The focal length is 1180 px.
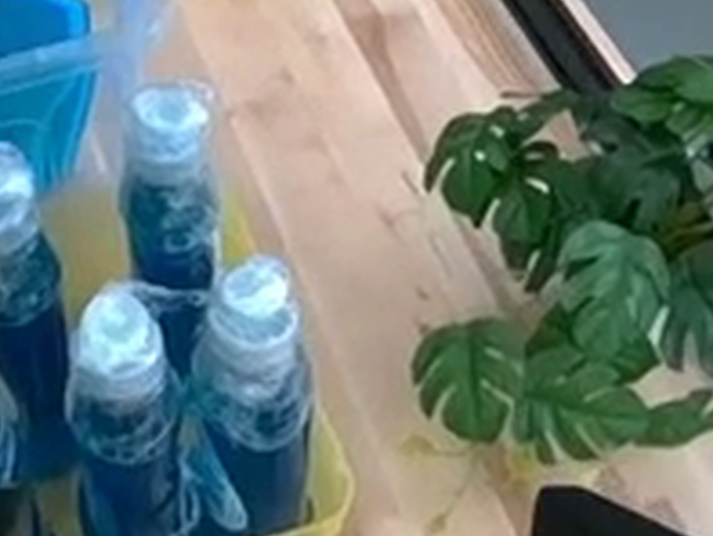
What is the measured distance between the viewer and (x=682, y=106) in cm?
49.6

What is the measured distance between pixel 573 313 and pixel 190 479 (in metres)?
0.17

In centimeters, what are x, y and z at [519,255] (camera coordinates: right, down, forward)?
(6.7, -0.5, 51.4)

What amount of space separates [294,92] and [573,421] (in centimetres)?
26.9

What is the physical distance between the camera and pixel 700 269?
1.648 ft

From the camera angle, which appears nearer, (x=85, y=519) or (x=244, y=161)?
(x=85, y=519)

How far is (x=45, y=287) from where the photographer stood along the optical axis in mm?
424

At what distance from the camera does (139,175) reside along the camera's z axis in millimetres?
432

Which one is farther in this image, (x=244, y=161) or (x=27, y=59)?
(x=244, y=161)

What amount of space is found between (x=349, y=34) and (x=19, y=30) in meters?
0.21

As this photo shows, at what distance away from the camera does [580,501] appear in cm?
10.3

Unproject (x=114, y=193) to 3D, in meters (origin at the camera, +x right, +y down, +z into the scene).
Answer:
(-0.111, -0.034, 0.527)

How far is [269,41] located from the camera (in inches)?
27.01

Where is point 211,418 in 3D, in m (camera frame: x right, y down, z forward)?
(-0.052, 0.053, 0.408)

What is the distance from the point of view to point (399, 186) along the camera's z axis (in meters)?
0.63

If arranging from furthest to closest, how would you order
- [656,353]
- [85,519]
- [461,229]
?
[461,229] → [656,353] → [85,519]

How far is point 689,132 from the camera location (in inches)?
19.65

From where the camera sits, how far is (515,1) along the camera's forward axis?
2.328ft

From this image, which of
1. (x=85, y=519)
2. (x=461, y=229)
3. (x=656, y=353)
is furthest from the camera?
(x=461, y=229)

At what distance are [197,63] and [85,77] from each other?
0.21 metres
